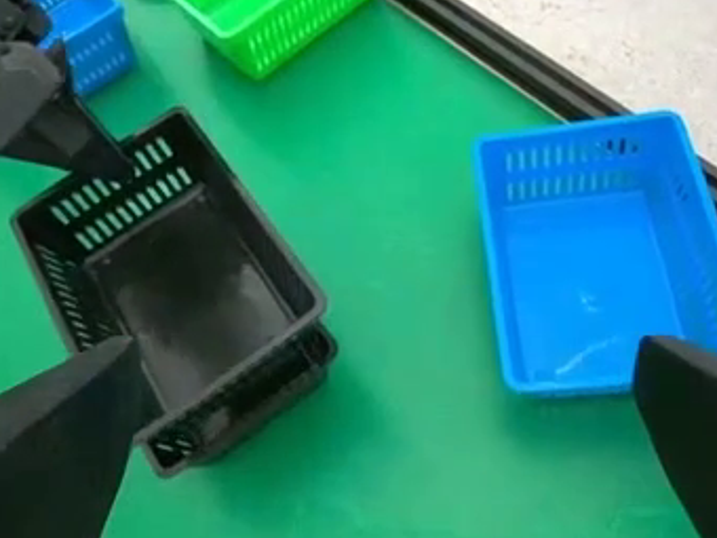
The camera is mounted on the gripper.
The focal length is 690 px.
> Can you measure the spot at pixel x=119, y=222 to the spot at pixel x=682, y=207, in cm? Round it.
The spot at pixel x=119, y=222 and the spot at pixel x=682, y=207 are 34 cm apart.
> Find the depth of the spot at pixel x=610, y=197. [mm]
The distance between the lens and the spot at pixel x=610, y=197 is 424 mm.
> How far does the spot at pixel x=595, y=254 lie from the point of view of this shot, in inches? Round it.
From where the picture was taken, the spot at pixel x=595, y=254 is about 16 in away.
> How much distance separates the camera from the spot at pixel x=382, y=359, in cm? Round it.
The camera sees the spot at pixel x=382, y=359 at a depth of 40 cm.
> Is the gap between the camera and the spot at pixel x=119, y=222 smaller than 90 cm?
Yes.
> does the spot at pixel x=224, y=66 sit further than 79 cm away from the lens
No.
